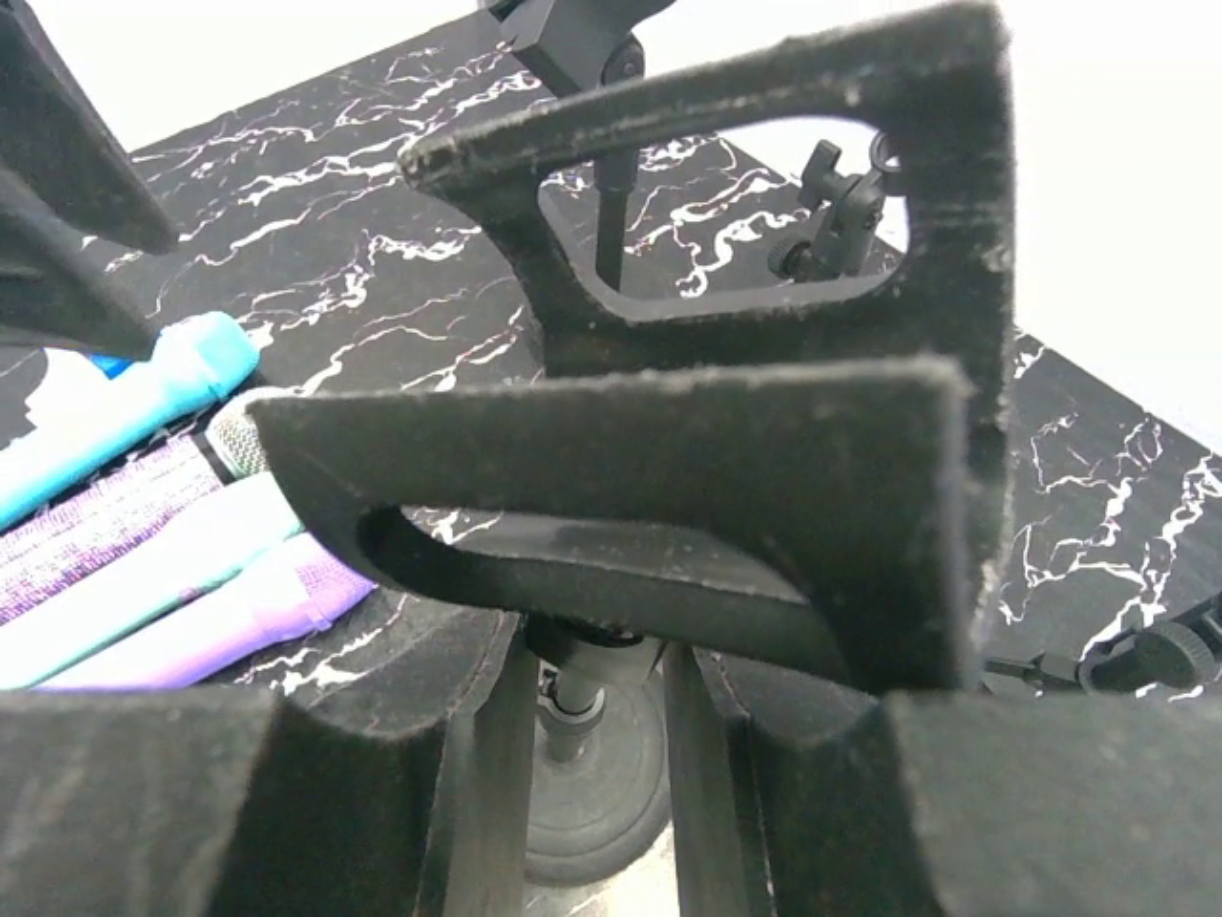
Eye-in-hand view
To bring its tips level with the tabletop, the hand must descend 24 centimeters.
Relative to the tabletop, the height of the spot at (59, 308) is 22 centimeters.
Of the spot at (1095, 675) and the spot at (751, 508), the spot at (751, 508) is higher.
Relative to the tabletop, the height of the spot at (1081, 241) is 7 centimeters.
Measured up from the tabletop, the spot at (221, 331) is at 4 centimeters.
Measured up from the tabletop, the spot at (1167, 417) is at 0 centimeters.
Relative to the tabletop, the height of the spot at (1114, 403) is 0 centimeters.
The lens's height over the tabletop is 38 centimeters.
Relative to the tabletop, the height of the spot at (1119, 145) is 13 centimeters.
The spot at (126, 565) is 3 centimeters above the tabletop.
